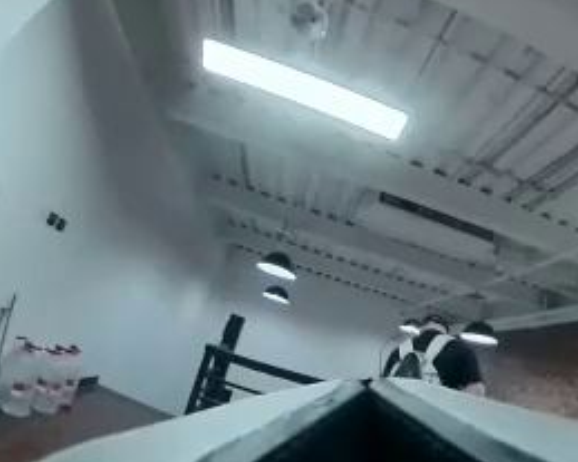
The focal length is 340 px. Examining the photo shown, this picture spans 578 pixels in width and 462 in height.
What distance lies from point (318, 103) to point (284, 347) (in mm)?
3829

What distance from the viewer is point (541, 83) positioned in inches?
62.70

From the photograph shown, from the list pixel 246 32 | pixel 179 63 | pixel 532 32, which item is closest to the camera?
pixel 532 32

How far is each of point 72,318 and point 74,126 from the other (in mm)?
1618

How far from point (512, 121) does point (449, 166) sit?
796 mm

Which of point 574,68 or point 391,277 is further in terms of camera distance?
point 391,277

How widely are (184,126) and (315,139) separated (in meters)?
1.574

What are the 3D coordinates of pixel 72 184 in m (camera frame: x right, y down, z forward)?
(-1.605, -0.325, 2.375)

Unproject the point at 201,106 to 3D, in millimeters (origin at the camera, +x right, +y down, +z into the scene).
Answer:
(-815, -1120, 3001)

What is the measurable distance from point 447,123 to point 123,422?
3.751 m

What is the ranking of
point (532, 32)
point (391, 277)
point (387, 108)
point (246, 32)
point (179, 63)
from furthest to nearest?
point (391, 277), point (179, 63), point (246, 32), point (387, 108), point (532, 32)

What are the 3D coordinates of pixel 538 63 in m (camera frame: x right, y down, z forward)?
(1.417, -0.994, 1.486)

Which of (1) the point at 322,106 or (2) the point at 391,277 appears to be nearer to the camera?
(1) the point at 322,106

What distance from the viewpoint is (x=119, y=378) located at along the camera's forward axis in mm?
3874

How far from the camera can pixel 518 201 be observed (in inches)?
108.13

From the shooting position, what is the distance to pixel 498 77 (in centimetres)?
170.4

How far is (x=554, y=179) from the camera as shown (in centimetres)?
226.3

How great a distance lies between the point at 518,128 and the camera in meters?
1.986

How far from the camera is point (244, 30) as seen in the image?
2.208 metres

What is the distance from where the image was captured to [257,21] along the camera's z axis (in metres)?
2.094

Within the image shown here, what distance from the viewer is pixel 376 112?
166.7cm

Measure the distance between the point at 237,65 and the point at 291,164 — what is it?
2.021 meters

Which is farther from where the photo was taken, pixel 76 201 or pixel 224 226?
pixel 224 226
